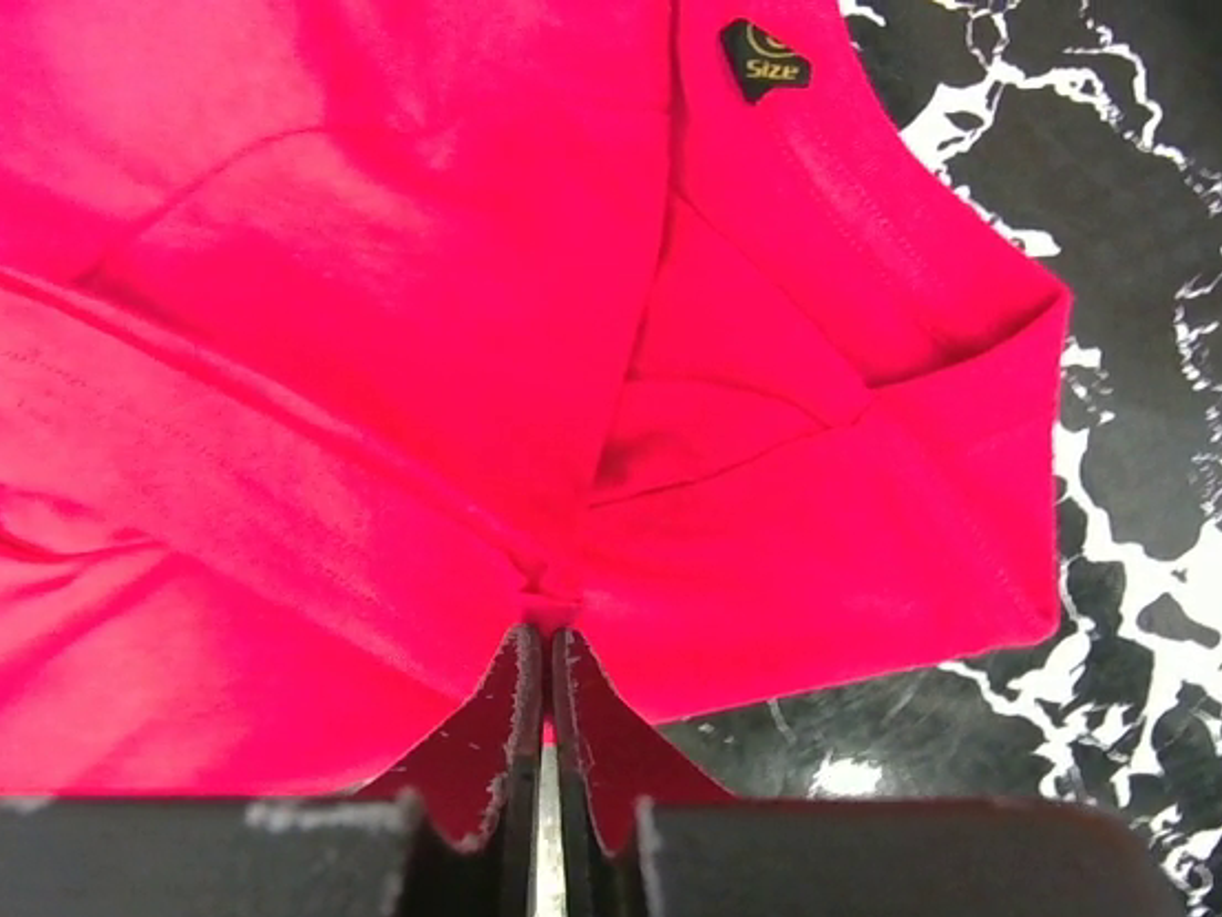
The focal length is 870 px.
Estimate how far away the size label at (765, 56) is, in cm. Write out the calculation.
True span ≈ 1.2 cm
Edges: (733, 69), (788, 47)
Apparent span = √((788 − 733)² + (69 − 47)²) = 59 px
Depth = focal length × true span ÷ apparent span = 870 × 1.2 ÷ 59 = 17.7 cm
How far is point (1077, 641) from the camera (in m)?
0.19
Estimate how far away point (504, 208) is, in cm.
18.8
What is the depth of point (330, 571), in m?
0.17
